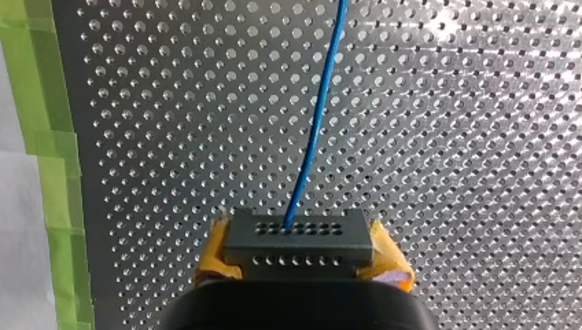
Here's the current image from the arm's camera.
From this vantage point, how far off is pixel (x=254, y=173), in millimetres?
Pixel (x=254, y=173) sits about 429 mm away.
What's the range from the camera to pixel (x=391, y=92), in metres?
0.399 m from the camera.
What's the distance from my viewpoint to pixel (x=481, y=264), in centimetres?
Depth: 48.0 cm.
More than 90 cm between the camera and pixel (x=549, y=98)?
No
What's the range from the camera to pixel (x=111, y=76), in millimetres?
Close to 384 mm.
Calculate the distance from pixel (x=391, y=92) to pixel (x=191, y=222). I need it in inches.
9.7 in or so.
